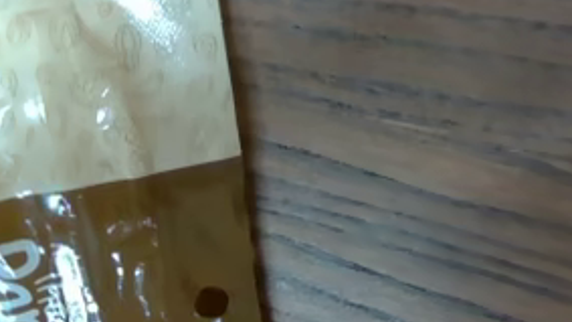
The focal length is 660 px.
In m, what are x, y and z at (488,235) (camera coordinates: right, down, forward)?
(0.041, 0.015, 0.143)

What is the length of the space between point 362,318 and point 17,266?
7.8 cm

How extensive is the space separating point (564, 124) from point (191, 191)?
73 millimetres

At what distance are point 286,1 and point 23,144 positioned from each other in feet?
0.192

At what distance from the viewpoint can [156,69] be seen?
0.127 meters

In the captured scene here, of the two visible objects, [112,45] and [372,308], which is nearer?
[112,45]

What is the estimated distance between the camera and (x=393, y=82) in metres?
0.133

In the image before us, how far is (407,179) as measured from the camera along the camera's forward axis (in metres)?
0.141

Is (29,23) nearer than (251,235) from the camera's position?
Yes

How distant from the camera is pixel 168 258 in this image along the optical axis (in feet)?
0.451

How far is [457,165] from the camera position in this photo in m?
0.138

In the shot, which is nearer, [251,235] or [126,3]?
[126,3]

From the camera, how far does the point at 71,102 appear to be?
0.122 meters

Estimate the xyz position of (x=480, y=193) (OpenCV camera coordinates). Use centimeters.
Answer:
(3.8, 0.6, 14.0)

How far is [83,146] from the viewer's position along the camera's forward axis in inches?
4.89

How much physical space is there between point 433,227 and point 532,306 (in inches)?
1.05

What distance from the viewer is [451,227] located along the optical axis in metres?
0.144

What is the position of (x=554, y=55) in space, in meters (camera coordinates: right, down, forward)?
(0.048, -0.019, 0.127)

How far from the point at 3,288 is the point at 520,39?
112 millimetres

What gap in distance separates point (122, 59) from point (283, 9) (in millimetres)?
34

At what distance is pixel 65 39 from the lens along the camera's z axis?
0.120 meters
